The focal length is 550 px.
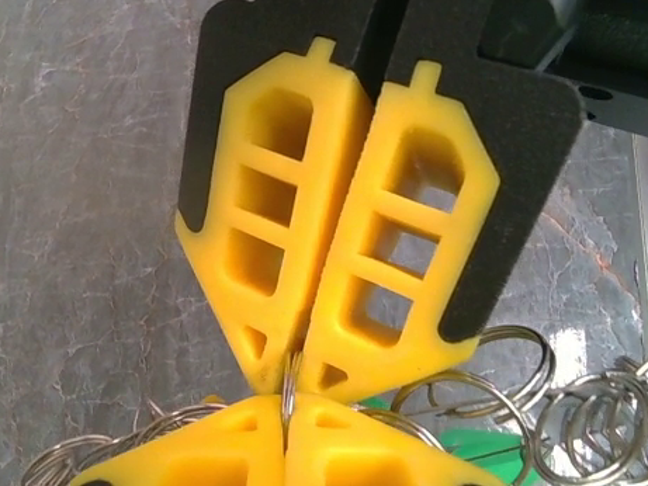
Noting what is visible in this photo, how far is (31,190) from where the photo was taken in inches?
10.93

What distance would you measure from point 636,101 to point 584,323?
0.17 metres

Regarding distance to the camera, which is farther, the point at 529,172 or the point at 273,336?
the point at 273,336

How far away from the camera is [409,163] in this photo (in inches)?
3.38

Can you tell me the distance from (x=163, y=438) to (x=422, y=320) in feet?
0.13

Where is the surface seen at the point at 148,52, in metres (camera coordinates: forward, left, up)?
(0.327, 0.108, 0.117)

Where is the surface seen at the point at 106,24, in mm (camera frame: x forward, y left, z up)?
(339, 140, 141)

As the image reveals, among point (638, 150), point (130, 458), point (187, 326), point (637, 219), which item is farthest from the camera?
point (638, 150)

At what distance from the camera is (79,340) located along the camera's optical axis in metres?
0.24

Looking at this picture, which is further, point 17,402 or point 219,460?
point 17,402

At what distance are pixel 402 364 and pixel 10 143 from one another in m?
0.29

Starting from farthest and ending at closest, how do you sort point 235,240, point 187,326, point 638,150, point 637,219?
point 638,150 → point 637,219 → point 187,326 → point 235,240

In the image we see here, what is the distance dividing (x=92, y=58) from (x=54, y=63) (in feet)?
0.08

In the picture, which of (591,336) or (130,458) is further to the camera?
(591,336)

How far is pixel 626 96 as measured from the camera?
0.349 ft

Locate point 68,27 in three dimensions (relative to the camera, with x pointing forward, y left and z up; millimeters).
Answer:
(338, 165, 140)

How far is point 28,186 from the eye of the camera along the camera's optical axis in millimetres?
279

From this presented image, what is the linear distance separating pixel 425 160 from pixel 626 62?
4.5 centimetres

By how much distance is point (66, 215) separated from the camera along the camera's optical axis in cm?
27.1

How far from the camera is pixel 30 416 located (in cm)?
22.4

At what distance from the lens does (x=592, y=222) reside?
10.83 inches

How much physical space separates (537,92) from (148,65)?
0.30 metres

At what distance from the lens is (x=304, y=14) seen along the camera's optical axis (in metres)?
0.08
